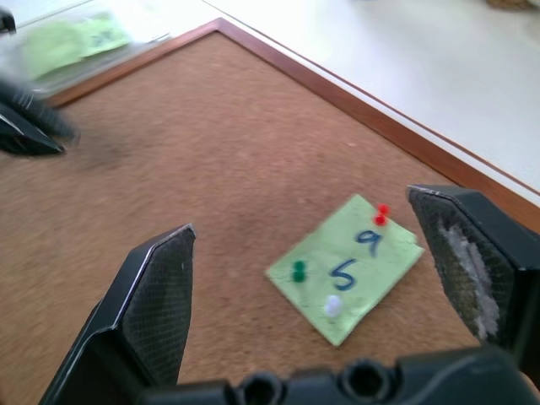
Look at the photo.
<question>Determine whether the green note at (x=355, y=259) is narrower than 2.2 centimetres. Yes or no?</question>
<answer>No.</answer>
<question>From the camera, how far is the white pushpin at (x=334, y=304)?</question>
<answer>17.5 centimetres.</answer>
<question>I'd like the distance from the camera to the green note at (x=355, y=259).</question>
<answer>18.9 centimetres.</answer>
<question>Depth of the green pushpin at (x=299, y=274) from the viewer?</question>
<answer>18.2 centimetres.</answer>
